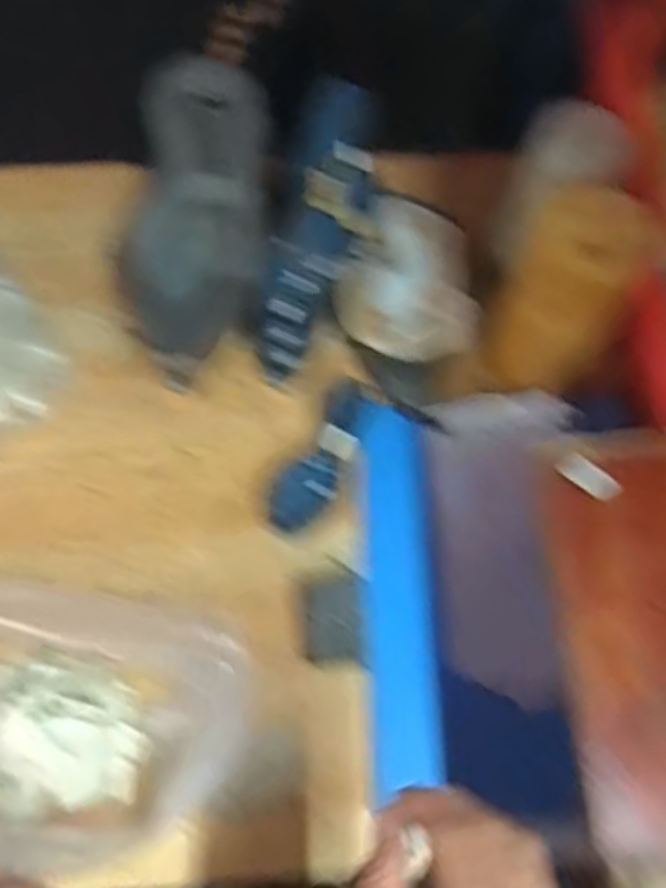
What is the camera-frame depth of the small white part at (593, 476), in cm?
50.2
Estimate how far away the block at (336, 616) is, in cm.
66.1
